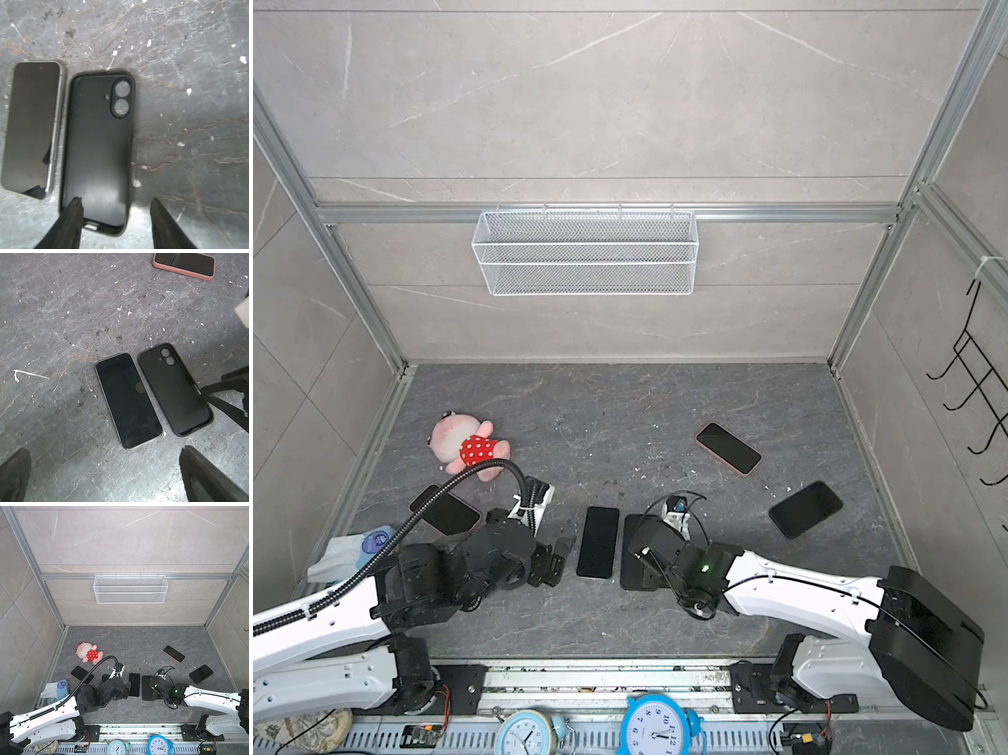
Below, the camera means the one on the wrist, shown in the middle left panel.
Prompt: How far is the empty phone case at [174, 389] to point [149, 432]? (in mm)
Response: 86 millimetres

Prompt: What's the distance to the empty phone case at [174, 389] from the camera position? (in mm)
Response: 307 millimetres

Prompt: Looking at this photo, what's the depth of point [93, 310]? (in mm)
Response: 344 millimetres

